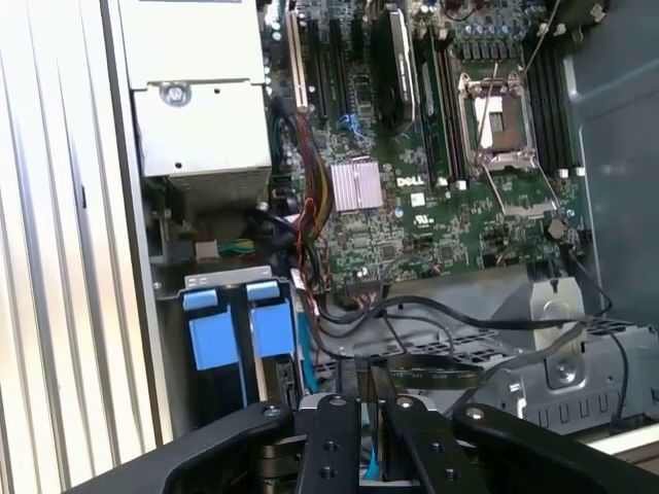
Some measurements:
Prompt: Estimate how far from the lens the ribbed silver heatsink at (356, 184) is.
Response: ~36.5 cm.

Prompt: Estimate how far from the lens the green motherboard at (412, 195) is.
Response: ~38.3 cm.

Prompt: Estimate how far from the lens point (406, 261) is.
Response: ~38.0 cm.

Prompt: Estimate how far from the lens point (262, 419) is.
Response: ~10.4 cm.

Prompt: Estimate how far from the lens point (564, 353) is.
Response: ~32.1 cm.

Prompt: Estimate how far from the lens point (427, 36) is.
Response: ~37.5 cm.

